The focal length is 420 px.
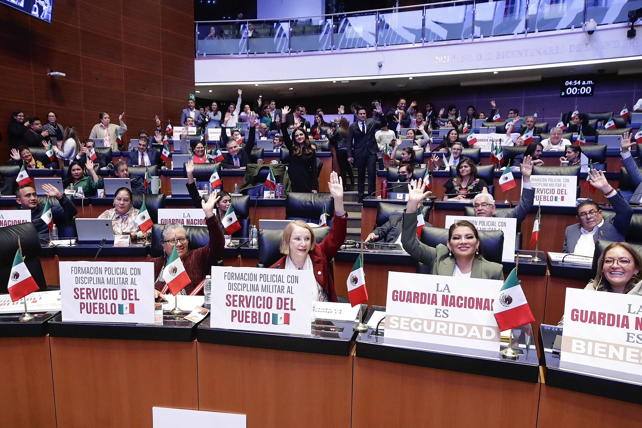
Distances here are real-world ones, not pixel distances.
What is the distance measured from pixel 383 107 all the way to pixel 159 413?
1439cm

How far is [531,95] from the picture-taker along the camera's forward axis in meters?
12.9

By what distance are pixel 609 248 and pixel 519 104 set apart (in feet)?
40.7

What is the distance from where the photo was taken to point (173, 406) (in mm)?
2177

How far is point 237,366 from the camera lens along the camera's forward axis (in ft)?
6.85

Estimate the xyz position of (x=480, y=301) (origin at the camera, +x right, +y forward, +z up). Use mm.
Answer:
(675, 1777, -368)

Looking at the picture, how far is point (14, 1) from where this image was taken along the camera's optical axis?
8.17m

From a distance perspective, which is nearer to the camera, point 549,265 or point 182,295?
point 182,295

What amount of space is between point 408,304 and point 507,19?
11499 millimetres

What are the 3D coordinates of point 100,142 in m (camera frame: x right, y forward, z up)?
(-5.00, 9.80, 1.64)

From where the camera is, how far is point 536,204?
14.8ft

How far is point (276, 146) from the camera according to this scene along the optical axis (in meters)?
8.44

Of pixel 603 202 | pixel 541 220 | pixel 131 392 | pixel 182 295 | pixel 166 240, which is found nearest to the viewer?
pixel 131 392

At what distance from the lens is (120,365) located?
7.21 ft

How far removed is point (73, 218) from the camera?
15.3 feet

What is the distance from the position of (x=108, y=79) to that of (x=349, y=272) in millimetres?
9440

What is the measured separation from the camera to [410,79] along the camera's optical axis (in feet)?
42.4

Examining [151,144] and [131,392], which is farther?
[151,144]

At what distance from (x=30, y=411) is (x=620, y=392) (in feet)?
8.97

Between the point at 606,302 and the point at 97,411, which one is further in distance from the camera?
the point at 97,411

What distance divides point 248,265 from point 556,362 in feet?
9.28

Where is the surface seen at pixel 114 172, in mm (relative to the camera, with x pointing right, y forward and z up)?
(-3546, 7435, 712)

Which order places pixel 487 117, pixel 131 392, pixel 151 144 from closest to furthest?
pixel 131 392 → pixel 151 144 → pixel 487 117
